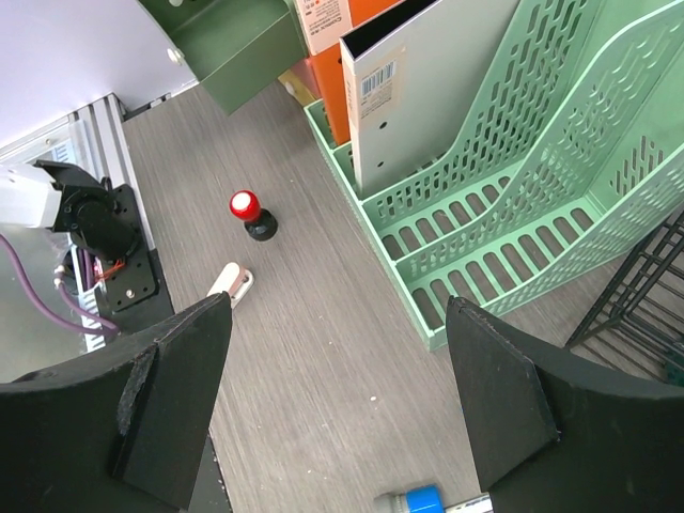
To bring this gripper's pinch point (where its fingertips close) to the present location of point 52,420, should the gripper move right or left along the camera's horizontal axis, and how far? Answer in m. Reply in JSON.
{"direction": "left", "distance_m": 0.039}

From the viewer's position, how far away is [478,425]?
0.114m

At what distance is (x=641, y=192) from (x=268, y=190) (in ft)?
1.450

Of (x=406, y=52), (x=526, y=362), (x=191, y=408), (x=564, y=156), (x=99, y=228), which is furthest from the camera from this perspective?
(x=99, y=228)

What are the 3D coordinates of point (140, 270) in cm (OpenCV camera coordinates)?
(-28.0, 2.1, 57.4)

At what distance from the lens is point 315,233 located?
1.823 ft

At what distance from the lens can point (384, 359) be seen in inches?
18.82

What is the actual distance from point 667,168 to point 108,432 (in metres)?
0.322

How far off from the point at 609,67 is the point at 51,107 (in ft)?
2.678

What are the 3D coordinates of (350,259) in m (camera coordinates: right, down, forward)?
(0.008, 0.004, 0.532)

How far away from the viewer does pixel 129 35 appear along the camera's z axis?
0.673 m

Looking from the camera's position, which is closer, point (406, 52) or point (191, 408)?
point (191, 408)

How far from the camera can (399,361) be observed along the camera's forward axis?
1.555ft

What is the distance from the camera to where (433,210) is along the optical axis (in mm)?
531

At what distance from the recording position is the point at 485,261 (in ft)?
1.627

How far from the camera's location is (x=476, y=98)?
38.7 centimetres

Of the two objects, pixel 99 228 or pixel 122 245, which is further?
pixel 122 245

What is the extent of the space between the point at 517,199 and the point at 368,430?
291 millimetres

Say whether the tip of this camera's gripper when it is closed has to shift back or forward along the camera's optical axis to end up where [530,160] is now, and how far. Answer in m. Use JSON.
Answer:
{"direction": "forward", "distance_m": 0.208}

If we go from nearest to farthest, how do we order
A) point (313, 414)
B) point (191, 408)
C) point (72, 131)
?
point (191, 408)
point (313, 414)
point (72, 131)

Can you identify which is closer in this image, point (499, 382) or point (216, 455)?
point (499, 382)

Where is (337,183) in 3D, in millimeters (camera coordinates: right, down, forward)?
(-9, -100, 579)

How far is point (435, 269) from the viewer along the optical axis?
50.0 centimetres

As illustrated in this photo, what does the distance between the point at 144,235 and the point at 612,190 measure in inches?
23.72

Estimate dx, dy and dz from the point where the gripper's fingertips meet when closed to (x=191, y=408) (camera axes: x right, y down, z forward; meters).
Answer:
(-0.039, 0.024, -0.036)

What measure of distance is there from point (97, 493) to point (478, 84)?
0.414 m

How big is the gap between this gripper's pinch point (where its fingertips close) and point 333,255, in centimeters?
39.0
